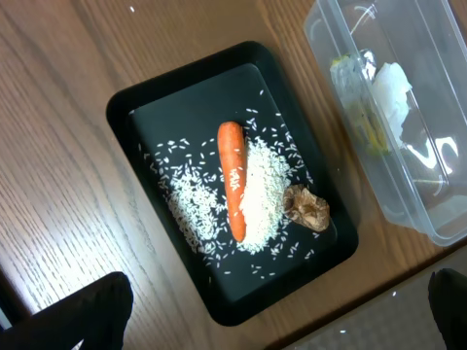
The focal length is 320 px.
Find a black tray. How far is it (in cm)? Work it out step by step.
Location: (174, 107)
Opposite edges: (180, 68), (296, 288)
Apparent size = √((296 − 180)² + (288 − 68)²) = 249 px
Real size ≈ 28.5 cm
Distance from the camera = focal length × real size ÷ apparent size = 320 × 28.5 ÷ 249 = 36.6 cm
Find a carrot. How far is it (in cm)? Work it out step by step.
Location: (231, 140)
Opposite edges: (227, 121), (245, 236)
Apparent size = √((245 − 227)² + (236 − 121)²) = 116 px
Real size ≈ 13.2 cm
Distance from the camera = focal length × real size ÷ apparent size = 320 × 13.2 ÷ 116 = 36.4 cm
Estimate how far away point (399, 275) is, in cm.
42.7
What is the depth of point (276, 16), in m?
0.400
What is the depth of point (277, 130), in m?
0.392
